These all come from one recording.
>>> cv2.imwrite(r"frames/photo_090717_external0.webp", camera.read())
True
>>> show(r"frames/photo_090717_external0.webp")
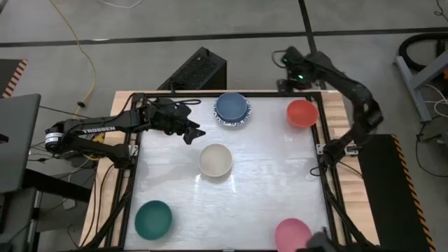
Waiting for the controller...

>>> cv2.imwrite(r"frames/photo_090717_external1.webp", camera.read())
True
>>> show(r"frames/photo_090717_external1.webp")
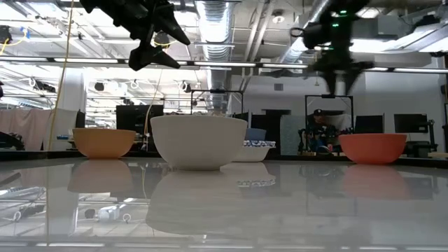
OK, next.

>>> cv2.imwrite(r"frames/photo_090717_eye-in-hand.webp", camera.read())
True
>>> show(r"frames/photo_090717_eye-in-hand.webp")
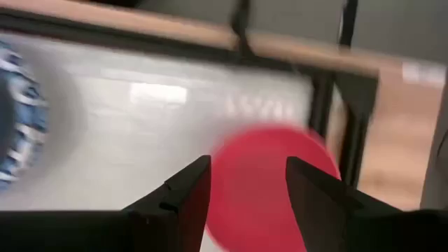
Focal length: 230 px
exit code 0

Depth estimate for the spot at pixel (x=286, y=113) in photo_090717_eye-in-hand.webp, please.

~0.311 metres

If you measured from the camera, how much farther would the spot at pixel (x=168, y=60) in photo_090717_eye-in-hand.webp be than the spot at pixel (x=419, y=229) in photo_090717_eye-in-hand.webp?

~0.248 metres

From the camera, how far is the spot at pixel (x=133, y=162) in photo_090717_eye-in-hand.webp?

~0.283 metres

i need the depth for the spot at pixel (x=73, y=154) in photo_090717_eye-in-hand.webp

~0.272 metres

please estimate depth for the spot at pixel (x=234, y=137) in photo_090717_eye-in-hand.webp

~0.242 metres

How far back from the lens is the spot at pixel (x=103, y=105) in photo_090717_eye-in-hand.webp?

~0.276 metres

